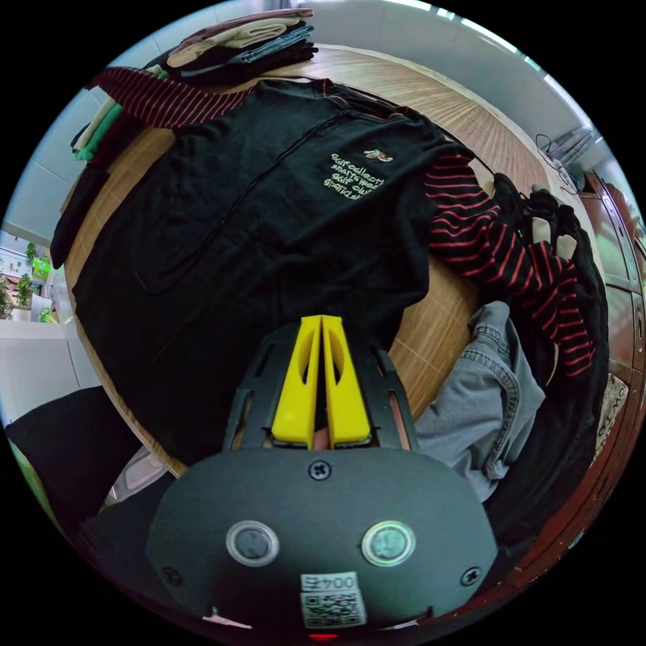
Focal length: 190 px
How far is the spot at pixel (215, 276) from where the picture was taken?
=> 0.142 m.
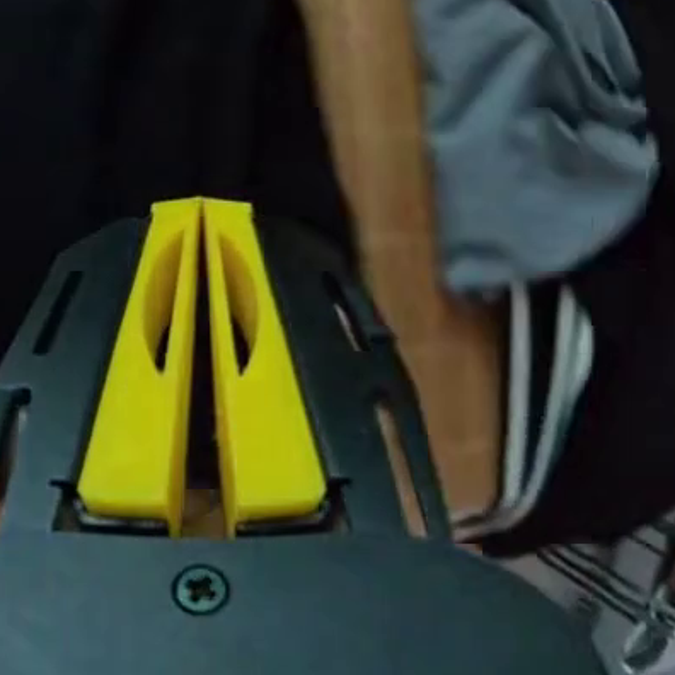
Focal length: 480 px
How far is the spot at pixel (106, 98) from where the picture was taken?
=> 0.179 m.
